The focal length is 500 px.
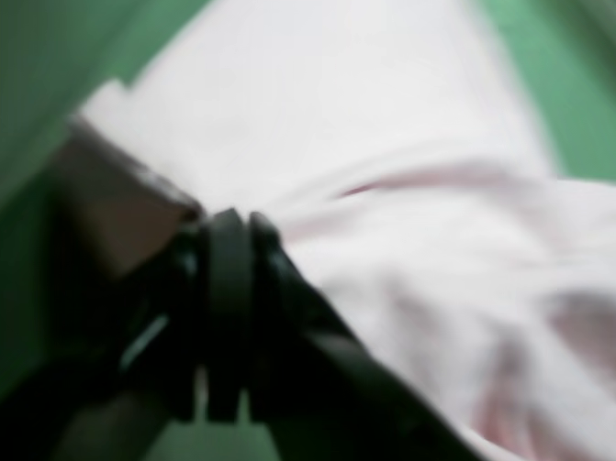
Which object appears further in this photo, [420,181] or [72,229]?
[420,181]

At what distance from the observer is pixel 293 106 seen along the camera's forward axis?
0.354 m

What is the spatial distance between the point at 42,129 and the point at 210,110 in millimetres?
105

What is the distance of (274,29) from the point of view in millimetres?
364

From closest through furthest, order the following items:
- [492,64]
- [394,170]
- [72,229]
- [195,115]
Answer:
[72,229] < [195,115] < [394,170] < [492,64]

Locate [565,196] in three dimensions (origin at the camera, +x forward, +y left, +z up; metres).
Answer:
(0.476, -0.214, 0.027)

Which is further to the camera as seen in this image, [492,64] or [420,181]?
[492,64]

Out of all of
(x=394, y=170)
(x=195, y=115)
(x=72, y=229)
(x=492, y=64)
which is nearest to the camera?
(x=72, y=229)

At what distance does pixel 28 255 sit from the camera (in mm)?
232

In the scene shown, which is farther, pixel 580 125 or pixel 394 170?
pixel 580 125

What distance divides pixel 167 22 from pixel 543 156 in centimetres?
34.4

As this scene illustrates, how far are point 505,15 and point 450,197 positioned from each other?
0.226m

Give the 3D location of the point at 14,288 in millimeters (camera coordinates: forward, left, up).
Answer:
(224, 144, -28)

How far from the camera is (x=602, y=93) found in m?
0.582

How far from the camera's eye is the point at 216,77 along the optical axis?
0.326m

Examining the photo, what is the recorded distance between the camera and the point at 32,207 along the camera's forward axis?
0.240m

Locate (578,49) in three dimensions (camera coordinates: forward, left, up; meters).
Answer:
(0.583, -0.269, 0.183)

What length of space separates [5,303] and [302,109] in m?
0.230

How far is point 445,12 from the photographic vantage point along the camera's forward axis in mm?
476

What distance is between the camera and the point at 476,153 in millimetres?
431

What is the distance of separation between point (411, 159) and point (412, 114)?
0.042 meters

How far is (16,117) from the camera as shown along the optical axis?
0.814 ft

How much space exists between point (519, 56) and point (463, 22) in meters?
0.070
